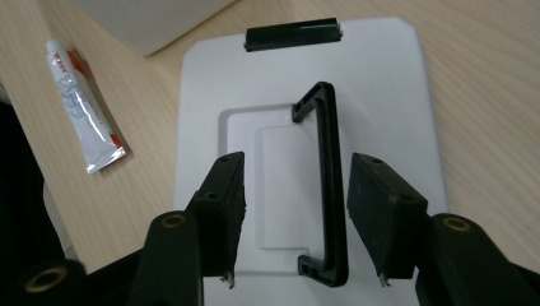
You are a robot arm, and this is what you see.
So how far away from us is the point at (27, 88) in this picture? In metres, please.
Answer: 0.267m.
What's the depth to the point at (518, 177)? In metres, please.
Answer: 0.183m.
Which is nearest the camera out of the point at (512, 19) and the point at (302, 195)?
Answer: The point at (302, 195).
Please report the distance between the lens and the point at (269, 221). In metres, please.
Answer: 0.179m.
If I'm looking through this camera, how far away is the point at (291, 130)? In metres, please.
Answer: 0.190m.
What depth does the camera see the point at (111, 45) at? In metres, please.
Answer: 0.262m.
